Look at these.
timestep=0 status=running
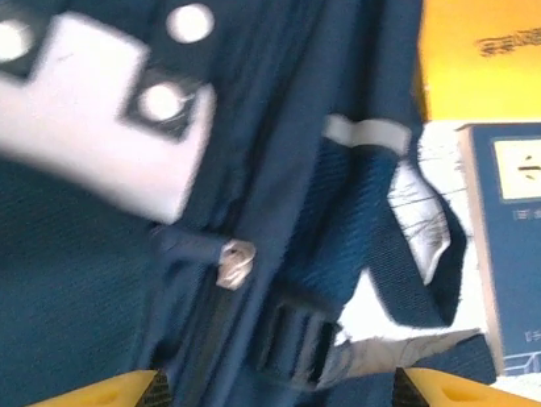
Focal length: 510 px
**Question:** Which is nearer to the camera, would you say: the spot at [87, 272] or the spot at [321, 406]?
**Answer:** the spot at [87, 272]

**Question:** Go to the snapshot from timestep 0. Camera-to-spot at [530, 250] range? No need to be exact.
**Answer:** 256 millimeters

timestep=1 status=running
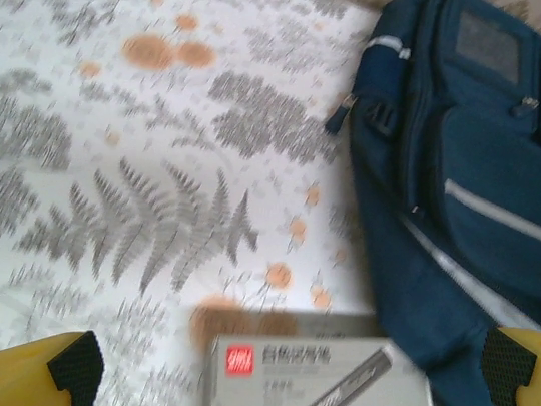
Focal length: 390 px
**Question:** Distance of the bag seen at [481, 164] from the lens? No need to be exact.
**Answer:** 309 millimeters

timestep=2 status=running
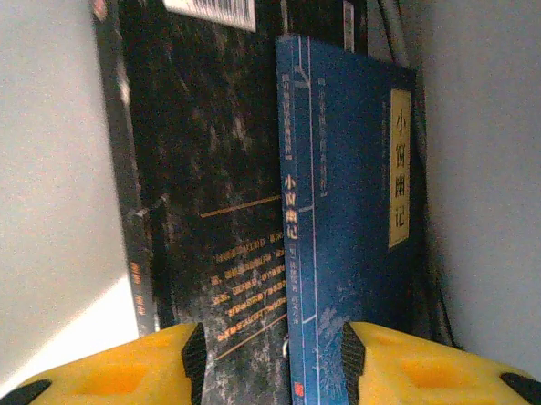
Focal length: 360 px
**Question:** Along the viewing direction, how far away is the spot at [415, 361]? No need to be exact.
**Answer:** 70 millimeters

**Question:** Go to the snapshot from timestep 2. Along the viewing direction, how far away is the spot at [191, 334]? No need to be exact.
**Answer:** 82 millimeters

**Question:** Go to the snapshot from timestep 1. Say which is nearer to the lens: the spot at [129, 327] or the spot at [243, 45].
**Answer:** the spot at [129, 327]

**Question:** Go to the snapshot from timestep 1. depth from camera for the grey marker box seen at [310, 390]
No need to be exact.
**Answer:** 231 millimeters

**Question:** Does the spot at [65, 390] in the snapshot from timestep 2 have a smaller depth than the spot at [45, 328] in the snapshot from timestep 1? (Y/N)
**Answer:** Y

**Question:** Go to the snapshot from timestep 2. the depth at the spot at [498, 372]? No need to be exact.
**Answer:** 64 millimeters

